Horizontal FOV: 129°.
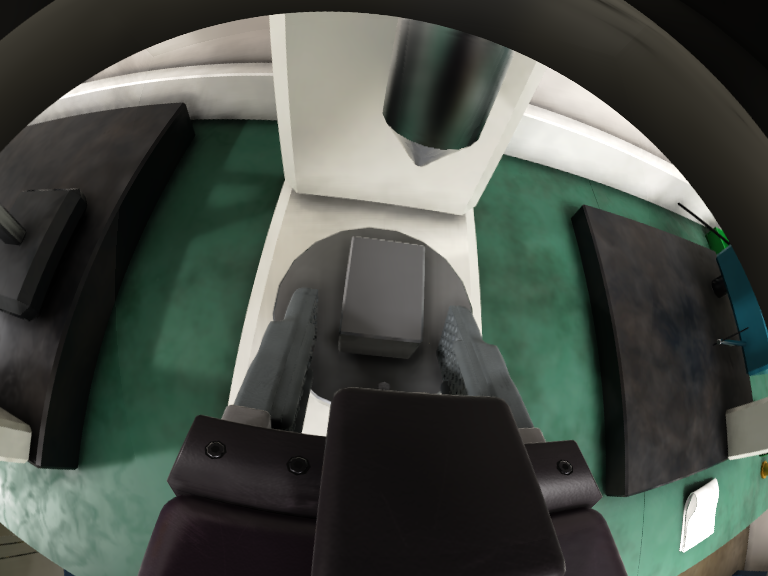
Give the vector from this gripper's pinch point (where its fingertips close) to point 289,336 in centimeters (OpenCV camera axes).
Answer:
(-3.1, 0.0, -4.4)

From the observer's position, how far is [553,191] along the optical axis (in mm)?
494

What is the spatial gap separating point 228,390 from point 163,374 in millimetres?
78

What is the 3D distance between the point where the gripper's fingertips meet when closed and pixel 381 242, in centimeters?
3.8

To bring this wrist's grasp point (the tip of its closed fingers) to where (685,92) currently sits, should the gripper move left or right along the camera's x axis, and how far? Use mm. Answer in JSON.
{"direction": "right", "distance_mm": 33}

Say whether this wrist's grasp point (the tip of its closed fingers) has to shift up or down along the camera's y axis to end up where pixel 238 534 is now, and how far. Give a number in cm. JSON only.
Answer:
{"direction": "down", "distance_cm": 2.6}

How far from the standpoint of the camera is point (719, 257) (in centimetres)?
36.9

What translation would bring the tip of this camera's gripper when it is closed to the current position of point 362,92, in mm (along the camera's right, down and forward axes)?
(-12, -143, 39)

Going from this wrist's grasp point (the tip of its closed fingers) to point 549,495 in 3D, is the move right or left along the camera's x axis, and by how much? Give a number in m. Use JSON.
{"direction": "right", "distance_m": 0.038}

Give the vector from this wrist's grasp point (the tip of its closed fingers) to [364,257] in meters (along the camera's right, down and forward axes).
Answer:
(-0.008, -0.030, 0.001)

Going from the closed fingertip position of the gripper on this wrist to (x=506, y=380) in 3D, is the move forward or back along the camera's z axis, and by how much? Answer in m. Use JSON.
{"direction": "back", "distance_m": 0.048}

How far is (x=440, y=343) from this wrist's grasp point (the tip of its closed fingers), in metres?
0.03

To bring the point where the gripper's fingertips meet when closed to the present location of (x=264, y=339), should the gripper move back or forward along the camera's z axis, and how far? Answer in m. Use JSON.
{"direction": "back", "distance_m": 0.047}

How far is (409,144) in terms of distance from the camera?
0.07 metres

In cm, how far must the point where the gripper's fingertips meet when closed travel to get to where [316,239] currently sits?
15.4

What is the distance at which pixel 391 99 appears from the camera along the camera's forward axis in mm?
64

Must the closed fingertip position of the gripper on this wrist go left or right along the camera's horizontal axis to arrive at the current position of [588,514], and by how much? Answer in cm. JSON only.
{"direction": "right", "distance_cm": 4.6}

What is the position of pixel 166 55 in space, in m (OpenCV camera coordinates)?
(-0.353, -0.377, 0.385)

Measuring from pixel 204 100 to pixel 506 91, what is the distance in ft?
1.55

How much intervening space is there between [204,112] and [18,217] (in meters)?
0.33
